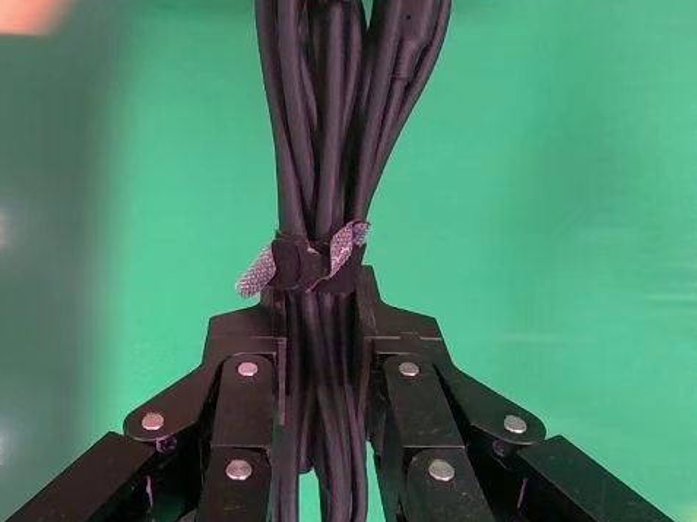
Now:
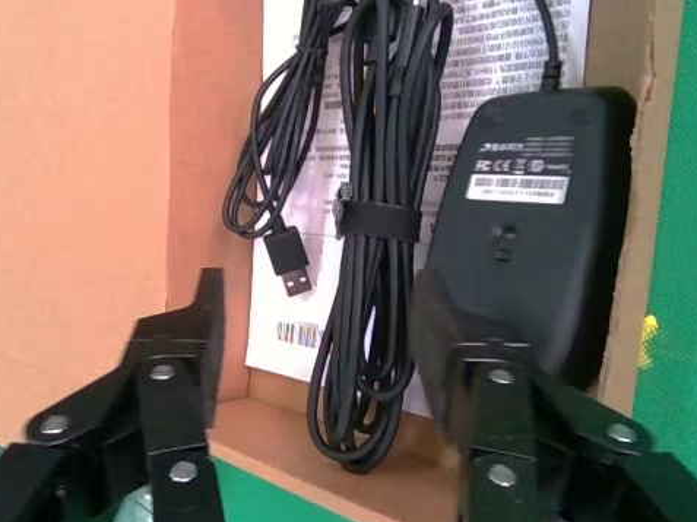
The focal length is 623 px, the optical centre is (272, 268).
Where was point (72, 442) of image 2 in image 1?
on the gripper
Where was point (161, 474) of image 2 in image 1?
on the gripper
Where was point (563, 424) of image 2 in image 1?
on the gripper
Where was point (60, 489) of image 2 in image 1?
on the gripper
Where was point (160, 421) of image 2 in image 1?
on the gripper
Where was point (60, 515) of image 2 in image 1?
on the gripper
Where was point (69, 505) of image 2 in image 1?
on the gripper
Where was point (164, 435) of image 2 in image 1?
on the gripper
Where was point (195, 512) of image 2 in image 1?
on the gripper
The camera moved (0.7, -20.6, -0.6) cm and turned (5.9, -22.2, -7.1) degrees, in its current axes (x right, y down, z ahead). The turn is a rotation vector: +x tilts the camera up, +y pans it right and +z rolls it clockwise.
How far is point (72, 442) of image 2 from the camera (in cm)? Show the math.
Same point in image 1: it moves with the camera, so can't triangulate
Depth by eye ≈ 10.1 cm
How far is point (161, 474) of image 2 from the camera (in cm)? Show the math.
Same point in image 1: it moves with the camera, so can't triangulate
Depth by eye ≈ 9.2 cm
